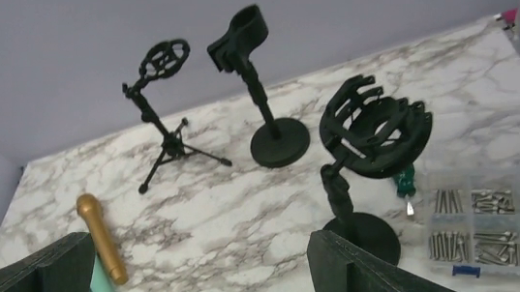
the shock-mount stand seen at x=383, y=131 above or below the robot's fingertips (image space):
above
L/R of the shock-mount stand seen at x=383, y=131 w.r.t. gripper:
right
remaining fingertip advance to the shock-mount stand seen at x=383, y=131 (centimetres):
17.5
